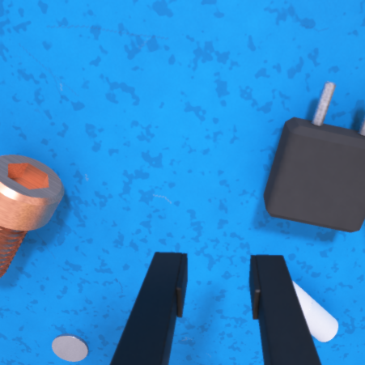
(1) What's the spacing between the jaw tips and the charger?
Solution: around 62 millimetres
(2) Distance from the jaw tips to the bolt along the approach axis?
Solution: around 36 millimetres
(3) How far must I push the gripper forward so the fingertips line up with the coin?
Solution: around 69 millimetres
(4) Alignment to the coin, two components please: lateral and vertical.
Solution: 88 millimetres left, 106 millimetres down
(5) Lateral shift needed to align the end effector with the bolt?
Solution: 82 millimetres left
